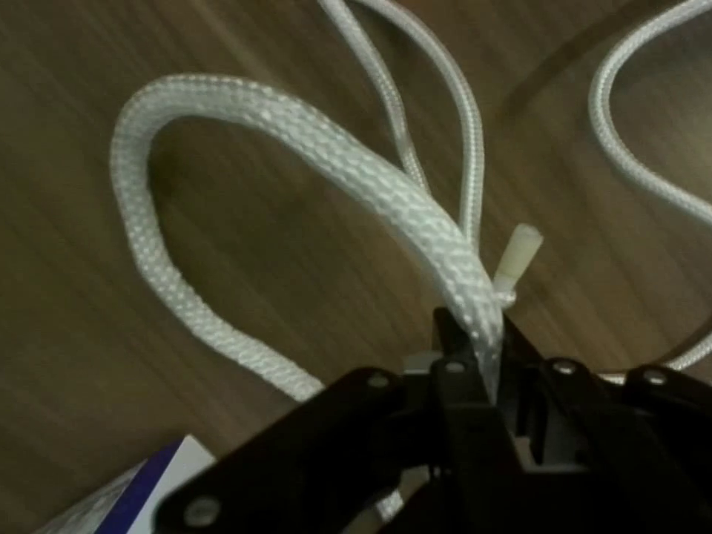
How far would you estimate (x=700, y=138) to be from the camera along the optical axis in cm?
20.4

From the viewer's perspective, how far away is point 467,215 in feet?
0.740

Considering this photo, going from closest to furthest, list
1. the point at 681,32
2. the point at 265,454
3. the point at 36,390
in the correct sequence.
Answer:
the point at 265,454, the point at 681,32, the point at 36,390

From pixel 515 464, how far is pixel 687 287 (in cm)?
18.2

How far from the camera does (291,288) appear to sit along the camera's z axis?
0.249 m

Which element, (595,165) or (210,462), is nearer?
(595,165)

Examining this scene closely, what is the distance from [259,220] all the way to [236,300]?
0.042 meters

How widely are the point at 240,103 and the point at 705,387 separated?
0.136m

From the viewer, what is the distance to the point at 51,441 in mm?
298

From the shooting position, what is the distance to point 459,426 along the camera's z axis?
0.097m

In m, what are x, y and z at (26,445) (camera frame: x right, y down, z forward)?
(-0.178, 0.097, 0.301)

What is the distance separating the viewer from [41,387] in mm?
285

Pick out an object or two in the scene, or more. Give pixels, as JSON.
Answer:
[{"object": "white strings", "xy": [344, 159]}]

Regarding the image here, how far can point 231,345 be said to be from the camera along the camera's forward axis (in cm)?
25.7

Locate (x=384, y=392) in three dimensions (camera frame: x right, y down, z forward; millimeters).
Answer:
(6, 27, 115)

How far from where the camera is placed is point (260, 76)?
21.6 centimetres

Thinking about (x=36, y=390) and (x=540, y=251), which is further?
(x=36, y=390)

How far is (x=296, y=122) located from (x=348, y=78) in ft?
0.242
